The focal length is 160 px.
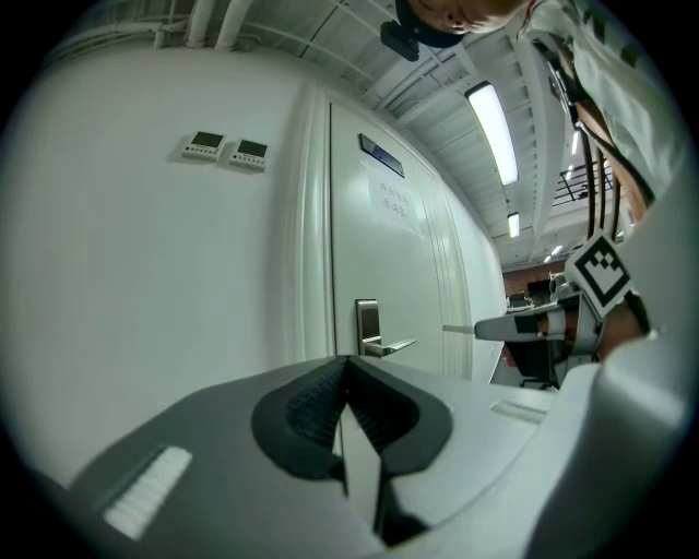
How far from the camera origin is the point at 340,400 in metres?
0.094

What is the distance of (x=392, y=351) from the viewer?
0.357 m

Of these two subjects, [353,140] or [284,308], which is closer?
[284,308]

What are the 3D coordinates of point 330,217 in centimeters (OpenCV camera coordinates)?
(-4.2, -15.4, 40.1)

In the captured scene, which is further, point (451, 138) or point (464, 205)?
point (464, 205)

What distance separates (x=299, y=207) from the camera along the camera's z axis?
32.7cm

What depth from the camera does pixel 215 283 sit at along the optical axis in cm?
23.7

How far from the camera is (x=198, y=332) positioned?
0.675 feet

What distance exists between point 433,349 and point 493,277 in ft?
7.483

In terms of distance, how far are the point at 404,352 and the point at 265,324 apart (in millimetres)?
413

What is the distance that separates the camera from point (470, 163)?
1295 millimetres

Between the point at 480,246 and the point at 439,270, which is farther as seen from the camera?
the point at 480,246

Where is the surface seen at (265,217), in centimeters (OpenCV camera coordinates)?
(-16.5, -12.4, 30.6)

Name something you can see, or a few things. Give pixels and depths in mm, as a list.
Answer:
- lock plate [366,324]: 393 mm

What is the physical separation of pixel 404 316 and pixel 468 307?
649 millimetres

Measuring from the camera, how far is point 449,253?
84.7 centimetres

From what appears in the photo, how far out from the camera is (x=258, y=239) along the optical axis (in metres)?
0.291

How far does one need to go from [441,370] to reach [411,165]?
1.067 metres
